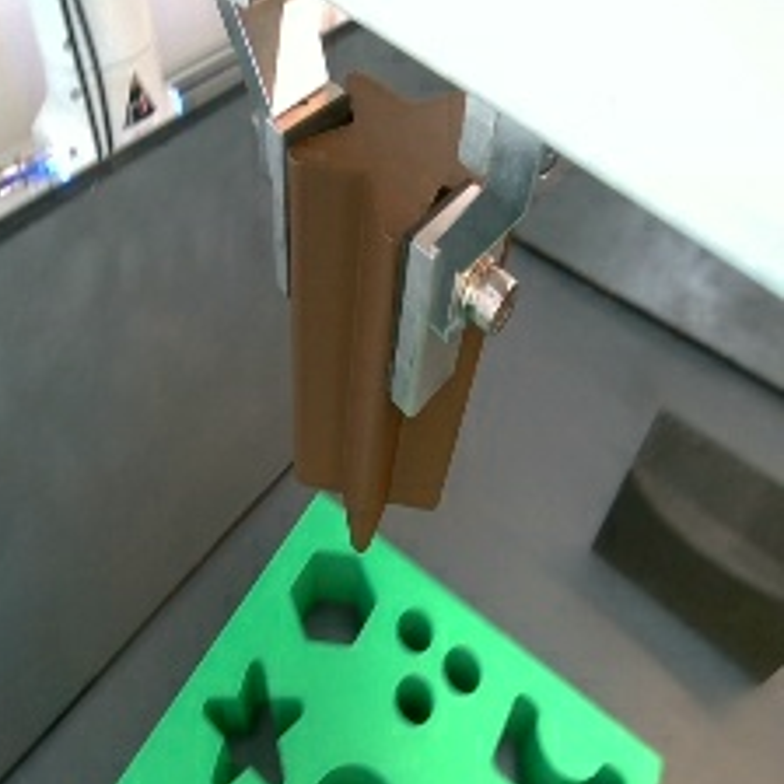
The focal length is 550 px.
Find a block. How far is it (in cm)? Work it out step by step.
Position in the image: (659, 516)
Edges: (668, 605), (768, 478)
Size in the image = √((768 - 668)² + (605 - 478)²) = 162 px
Actual size ≈ 11.0 cm
Distance = focal length · actual size / size in the image = 550 · 11.0 / 162 = 37.3 cm
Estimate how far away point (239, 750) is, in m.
0.340
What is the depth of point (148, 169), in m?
0.395
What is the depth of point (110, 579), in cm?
37.1
